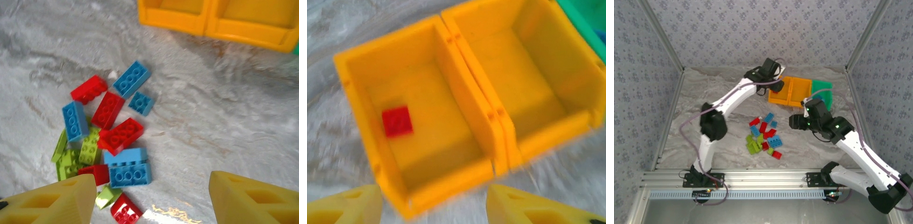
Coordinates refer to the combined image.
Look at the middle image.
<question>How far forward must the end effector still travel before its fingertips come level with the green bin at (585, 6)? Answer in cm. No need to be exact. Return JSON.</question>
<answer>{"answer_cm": 29}</answer>
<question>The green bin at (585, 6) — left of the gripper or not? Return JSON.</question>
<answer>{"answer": false}</answer>
